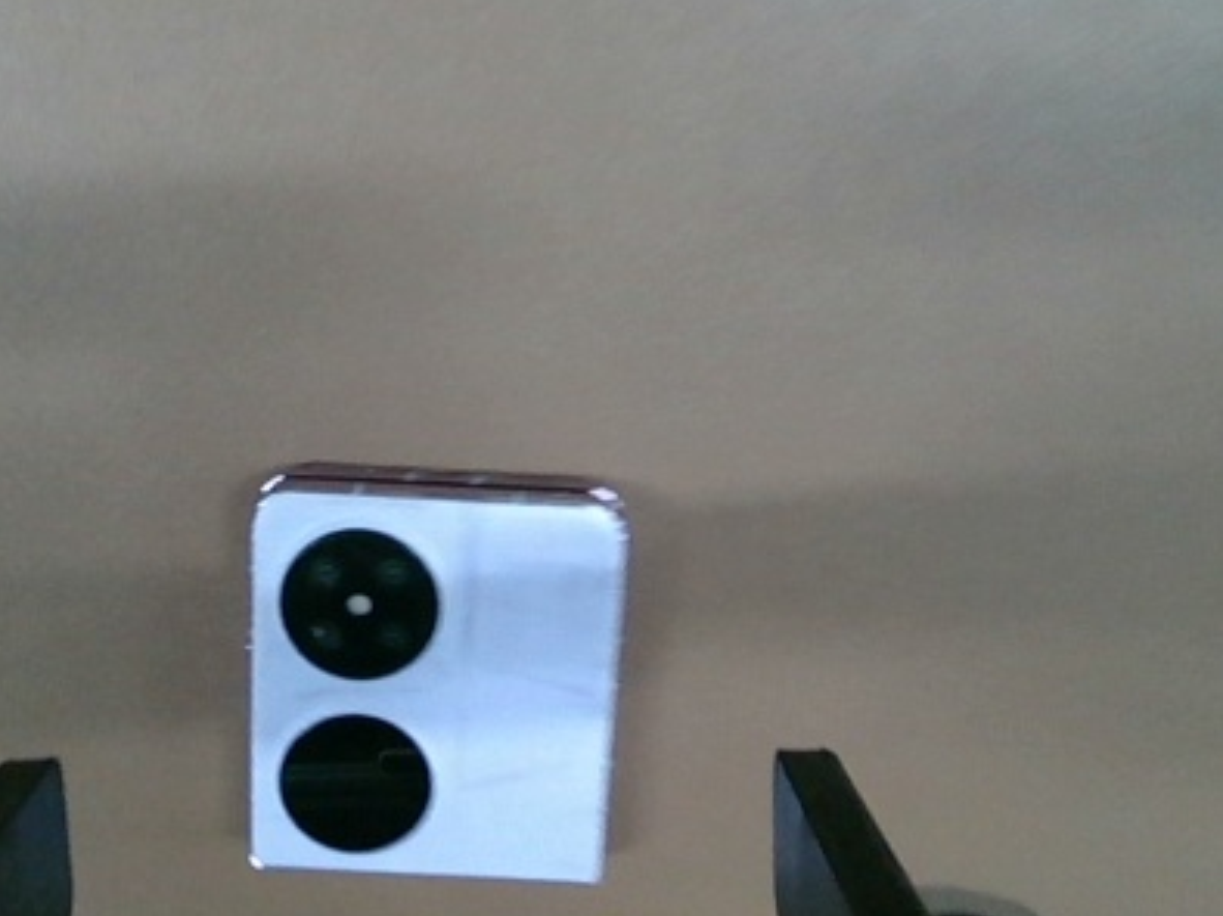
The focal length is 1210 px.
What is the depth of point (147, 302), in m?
0.237
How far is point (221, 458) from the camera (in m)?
0.243
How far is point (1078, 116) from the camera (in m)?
0.228
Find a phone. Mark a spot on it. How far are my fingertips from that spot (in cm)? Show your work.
Where the fingertips would meet: pixel (422, 774), depth ~ 16.4 cm
Phone: pixel (436, 610), depth ~ 22.9 cm
Forward = object depth - fingertip depth = 22.9 - 16.4 = 6.5 cm
Right of the fingertips ~ -0.2 cm
Down from the fingertips ~ -0.8 cm
Straight-line distance = sqrt(forward**2 + right**2 + down**2) = sqrt(6.5**2 + (-0.2)**2 + (-0.8)**2) = 6.6 cm
